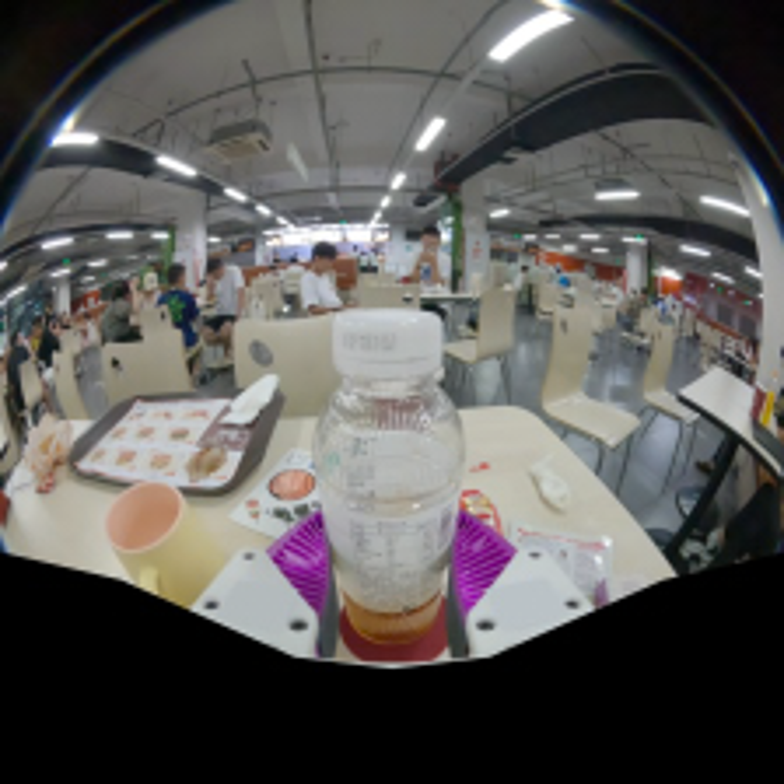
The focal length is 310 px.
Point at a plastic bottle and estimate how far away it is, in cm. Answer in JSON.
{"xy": [386, 446], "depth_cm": 8.8}
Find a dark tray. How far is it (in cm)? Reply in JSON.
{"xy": [264, 428], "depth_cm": 40.4}
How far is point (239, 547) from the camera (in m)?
0.244
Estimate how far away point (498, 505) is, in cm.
30.8
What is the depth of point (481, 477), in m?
0.354
